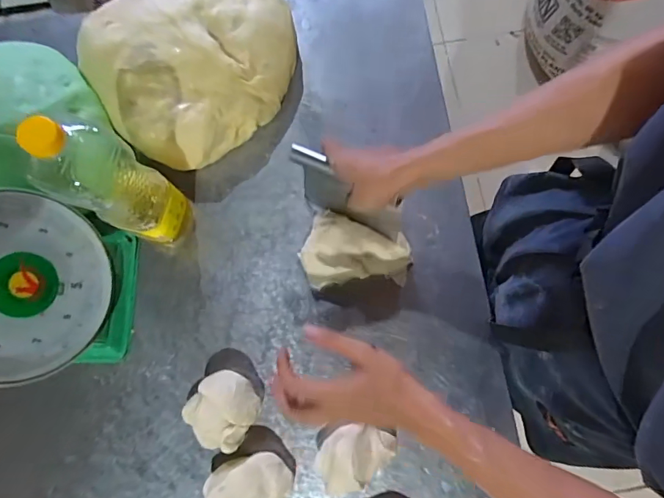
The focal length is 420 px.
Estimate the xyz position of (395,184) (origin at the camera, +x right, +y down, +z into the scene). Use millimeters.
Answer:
(64, -65, 419)

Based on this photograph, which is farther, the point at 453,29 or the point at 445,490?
the point at 453,29

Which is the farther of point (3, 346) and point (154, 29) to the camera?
point (154, 29)

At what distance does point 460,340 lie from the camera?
55.7 centimetres

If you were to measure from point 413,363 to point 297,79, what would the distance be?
44.0 centimetres

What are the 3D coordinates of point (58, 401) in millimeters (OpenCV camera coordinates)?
(-339, 189, 519)

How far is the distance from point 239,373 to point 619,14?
53.80 inches

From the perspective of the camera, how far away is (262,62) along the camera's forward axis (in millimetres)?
548

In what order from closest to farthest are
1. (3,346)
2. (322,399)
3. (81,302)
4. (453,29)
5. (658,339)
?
1. (658,339)
2. (322,399)
3. (3,346)
4. (81,302)
5. (453,29)

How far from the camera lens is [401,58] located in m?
0.64

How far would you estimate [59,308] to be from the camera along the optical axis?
48.7cm

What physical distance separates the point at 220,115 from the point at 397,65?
287 millimetres

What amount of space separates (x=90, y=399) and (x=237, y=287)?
0.750ft

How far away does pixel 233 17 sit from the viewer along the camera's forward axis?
53.9cm

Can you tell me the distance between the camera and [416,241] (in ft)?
1.87

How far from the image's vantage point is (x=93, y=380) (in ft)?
1.75

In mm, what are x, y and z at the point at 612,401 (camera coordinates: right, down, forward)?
(250, 136, 371)

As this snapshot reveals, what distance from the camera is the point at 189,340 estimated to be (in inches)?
21.82

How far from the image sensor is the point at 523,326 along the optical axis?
0.46 metres

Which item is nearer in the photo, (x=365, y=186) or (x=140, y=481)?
(x=365, y=186)

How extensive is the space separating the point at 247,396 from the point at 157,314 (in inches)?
6.47

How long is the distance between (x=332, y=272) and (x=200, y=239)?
7.60 inches

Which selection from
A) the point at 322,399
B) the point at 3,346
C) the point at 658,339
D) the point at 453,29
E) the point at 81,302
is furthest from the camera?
the point at 453,29
